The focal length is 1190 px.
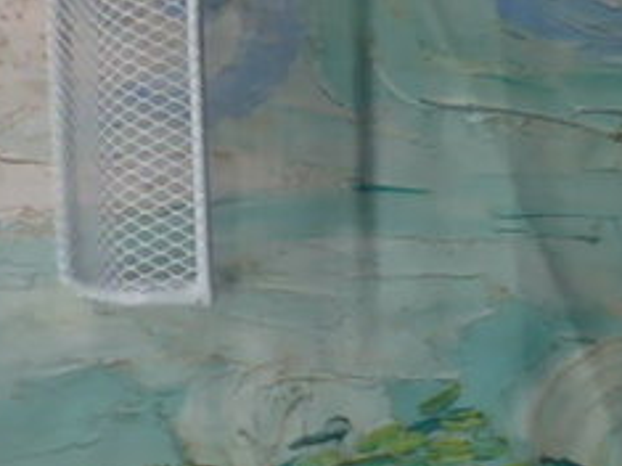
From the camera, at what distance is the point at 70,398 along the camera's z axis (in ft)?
1.406

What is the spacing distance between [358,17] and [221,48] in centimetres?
5.0

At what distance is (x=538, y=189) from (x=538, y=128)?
0.85 inches

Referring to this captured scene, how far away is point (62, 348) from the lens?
16.84 inches

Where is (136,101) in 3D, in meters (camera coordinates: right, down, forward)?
(-0.062, -0.046, 0.421)

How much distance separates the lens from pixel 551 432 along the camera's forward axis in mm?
425

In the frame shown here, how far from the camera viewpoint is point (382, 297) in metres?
0.424

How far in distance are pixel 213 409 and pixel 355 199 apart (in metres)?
0.090

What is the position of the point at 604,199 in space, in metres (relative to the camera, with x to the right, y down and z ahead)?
(0.104, -0.012, 0.421)

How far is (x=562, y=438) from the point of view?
425mm

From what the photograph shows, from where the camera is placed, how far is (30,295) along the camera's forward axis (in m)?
0.427

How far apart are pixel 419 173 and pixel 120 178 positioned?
106mm

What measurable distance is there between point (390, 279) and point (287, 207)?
0.146ft

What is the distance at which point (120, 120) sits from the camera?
0.422 metres

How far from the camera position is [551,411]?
42.4 cm

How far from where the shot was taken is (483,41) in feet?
1.374

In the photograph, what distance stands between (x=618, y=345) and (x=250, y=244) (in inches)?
5.29

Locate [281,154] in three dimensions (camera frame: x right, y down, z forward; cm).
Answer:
(-1.0, -2.8, 42.2)
